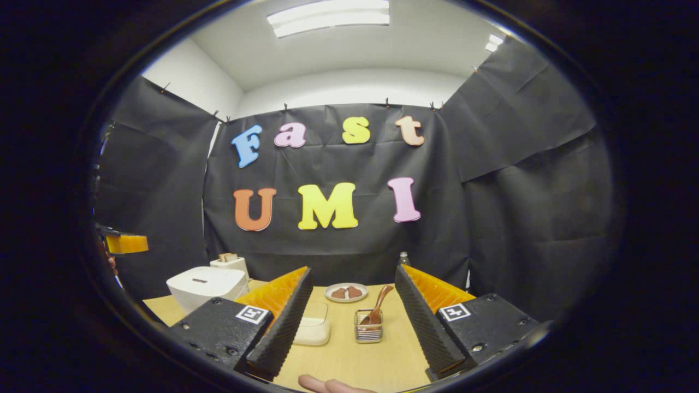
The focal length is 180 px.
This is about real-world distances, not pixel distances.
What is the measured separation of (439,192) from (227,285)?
118.6 centimetres

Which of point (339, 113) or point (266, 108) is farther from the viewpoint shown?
point (266, 108)

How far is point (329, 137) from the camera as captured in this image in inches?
45.42

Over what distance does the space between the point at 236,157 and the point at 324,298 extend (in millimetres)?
1219

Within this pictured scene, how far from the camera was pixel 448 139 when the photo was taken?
1100 millimetres

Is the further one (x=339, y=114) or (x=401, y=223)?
(x=339, y=114)

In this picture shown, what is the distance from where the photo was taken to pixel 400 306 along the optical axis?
52.9 cm

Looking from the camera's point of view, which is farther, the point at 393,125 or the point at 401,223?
the point at 393,125

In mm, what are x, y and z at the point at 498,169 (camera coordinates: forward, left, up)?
(685, -811, 186)

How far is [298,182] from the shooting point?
42.04 inches

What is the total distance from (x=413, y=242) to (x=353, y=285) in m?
0.448

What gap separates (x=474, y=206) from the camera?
0.891 metres

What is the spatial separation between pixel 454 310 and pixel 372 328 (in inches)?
15.18

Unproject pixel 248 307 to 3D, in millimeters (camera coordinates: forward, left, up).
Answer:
(66, 57, -69)

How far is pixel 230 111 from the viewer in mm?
1607

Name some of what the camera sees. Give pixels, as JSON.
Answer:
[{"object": "chopstick holder", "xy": [368, 332]}, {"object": "rice container", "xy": [312, 330]}]

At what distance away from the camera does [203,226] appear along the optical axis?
816 millimetres

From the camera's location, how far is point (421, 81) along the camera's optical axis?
1.578m
